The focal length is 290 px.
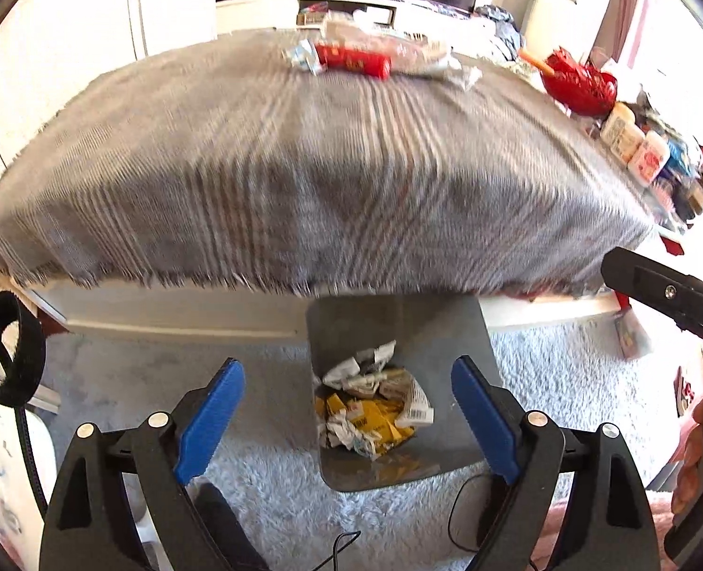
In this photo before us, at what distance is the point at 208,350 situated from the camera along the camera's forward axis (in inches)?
18.15

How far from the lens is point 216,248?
223 mm

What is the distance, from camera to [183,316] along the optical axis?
16.18 inches

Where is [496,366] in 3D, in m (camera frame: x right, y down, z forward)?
(0.154, 0.087, 0.272)

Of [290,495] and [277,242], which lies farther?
[290,495]

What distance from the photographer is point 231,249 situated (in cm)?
22.7

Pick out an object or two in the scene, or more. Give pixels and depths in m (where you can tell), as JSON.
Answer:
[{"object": "pale shaggy rug", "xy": [396, 520], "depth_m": 0.357}, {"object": "red tube-shaped wrapper", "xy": [354, 61], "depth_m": 0.249}, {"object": "grey bin", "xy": [443, 337], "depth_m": 0.285}, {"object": "grey striped tablecloth", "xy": [302, 168], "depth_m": 0.169}, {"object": "red mesh bowl", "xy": [579, 86]}, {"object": "small blue-white crumpled wrapper", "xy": [302, 58], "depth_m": 0.230}]

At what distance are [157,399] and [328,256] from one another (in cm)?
42.9

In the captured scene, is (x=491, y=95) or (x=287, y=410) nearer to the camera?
(x=491, y=95)

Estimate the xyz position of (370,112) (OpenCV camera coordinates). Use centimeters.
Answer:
(1.5, -14.1, 20.5)

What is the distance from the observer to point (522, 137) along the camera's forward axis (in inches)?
9.26

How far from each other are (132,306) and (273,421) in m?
0.31

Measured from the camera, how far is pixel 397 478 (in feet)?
0.71

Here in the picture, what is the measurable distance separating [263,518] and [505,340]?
57.6 cm

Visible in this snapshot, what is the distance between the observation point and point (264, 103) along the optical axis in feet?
0.67

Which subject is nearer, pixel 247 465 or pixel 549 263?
pixel 549 263

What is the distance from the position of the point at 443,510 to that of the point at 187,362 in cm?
52.3

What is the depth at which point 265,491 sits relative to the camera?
363 mm
